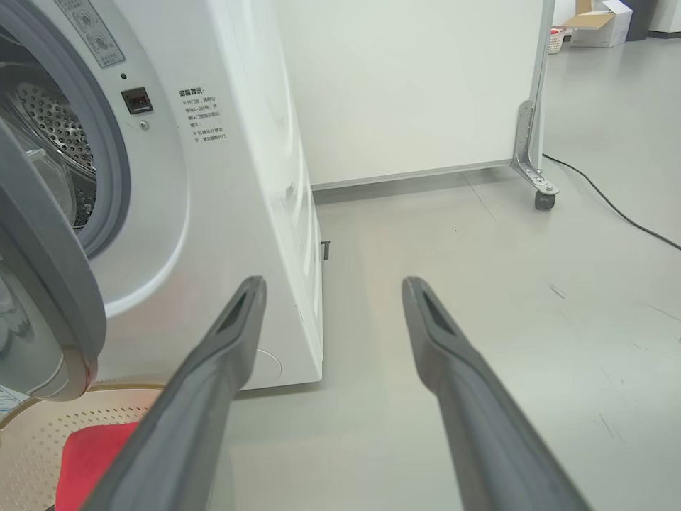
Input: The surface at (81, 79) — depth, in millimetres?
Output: 262
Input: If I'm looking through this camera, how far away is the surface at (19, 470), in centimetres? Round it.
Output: 39
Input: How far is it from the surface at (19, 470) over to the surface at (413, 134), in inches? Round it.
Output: 37
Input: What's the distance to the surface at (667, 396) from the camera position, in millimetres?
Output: 474
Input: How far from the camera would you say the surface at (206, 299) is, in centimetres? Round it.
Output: 39
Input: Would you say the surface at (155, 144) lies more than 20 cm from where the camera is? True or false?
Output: True
